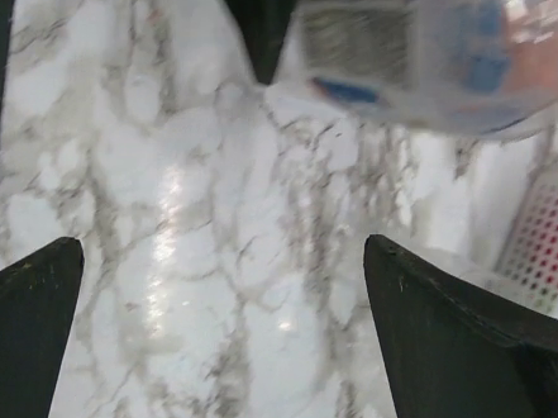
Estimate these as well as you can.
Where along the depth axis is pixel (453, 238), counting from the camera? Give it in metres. around 0.474 metres
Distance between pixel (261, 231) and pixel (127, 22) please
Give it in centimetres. around 19.0 centimetres
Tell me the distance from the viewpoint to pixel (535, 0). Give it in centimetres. around 12.5 centimetres
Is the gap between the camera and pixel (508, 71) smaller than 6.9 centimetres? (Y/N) N
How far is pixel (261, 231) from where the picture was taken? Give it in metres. around 0.409 metres
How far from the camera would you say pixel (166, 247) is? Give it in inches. around 15.2 inches
